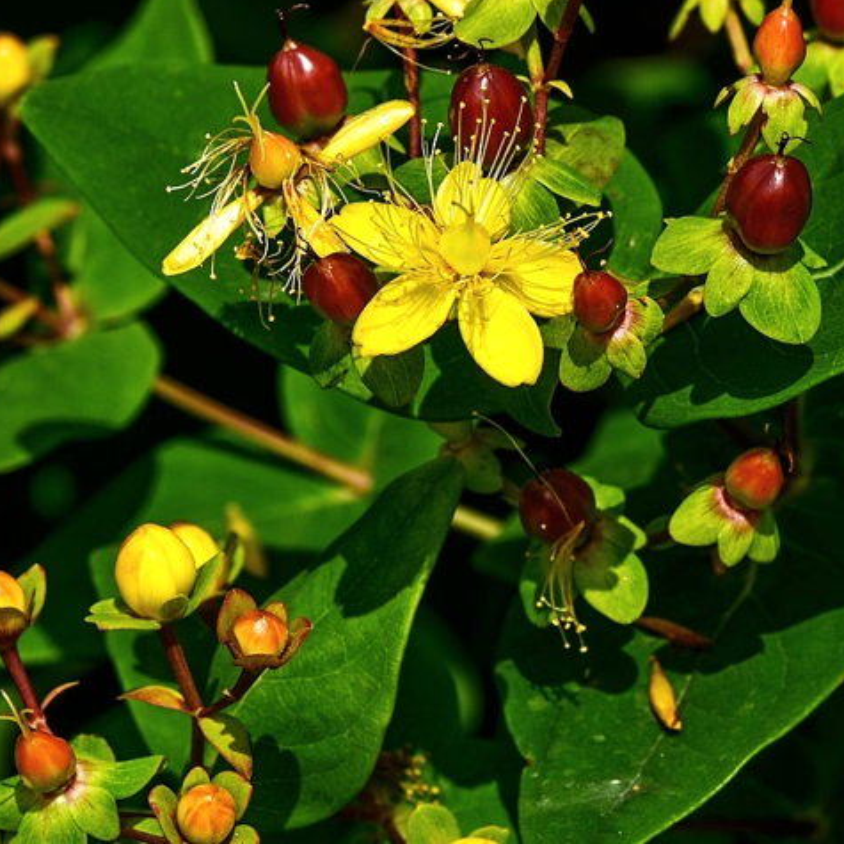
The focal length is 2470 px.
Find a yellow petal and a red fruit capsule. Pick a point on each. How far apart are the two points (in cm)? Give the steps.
Yellow petal: at (500, 334), depth ≈ 22.1 cm
Red fruit capsule: at (306, 89), depth ≈ 23.1 cm
Offset across the image ≈ 2.9 cm
Depth offset = 23.1 - 22.1 = 1.0 cm
Total distance = √(offset across the image² + depth offset²) = √(2.9² + 1.0²) = 3.1 cm
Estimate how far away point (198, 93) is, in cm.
26.7
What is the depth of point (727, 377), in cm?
23.2
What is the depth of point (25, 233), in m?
0.297
